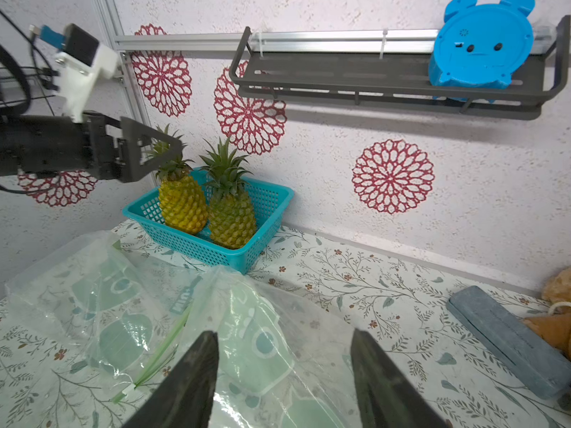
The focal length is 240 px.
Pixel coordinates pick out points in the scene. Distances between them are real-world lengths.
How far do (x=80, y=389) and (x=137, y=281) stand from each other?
201 mm

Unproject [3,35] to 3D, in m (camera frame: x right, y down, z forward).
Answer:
(-0.567, -0.334, 0.472)

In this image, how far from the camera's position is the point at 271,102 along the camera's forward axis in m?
0.573

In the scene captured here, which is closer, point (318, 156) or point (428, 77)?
point (428, 77)

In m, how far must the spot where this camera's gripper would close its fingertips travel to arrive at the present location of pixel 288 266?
0.477

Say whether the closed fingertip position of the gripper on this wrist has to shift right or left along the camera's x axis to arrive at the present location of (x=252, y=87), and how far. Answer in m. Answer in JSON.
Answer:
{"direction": "left", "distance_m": 0.066}

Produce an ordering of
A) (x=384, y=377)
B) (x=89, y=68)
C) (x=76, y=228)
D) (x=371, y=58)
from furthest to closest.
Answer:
(x=76, y=228)
(x=371, y=58)
(x=89, y=68)
(x=384, y=377)

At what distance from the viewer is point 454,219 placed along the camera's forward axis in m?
0.536

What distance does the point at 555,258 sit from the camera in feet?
1.614

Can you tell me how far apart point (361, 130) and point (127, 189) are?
73.7 centimetres

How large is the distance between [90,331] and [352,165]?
61.9 centimetres

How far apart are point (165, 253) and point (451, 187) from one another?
682mm

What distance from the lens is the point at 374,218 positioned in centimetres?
61.6

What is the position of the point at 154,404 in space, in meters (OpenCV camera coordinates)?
(-0.033, 0.045, 0.062)

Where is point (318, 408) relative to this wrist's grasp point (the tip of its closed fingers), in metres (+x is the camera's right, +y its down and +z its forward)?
(0.046, 0.203, 0.241)

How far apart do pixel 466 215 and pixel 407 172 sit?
0.504ft

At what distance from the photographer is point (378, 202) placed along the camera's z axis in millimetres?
589

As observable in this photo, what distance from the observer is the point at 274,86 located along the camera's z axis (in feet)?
1.363

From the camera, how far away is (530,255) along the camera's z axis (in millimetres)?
509

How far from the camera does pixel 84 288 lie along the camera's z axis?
1.722 ft

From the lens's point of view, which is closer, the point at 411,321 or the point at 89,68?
the point at 89,68

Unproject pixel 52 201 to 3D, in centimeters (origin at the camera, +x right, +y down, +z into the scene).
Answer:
(-59.6, -3.0, 61.0)

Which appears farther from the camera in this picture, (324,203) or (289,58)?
(324,203)

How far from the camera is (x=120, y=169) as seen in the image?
0.290 m

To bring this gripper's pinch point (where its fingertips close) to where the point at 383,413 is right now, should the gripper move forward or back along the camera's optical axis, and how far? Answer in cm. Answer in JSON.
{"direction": "back", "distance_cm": 2.3}

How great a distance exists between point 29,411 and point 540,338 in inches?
31.13

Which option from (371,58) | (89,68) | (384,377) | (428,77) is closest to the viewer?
(384,377)
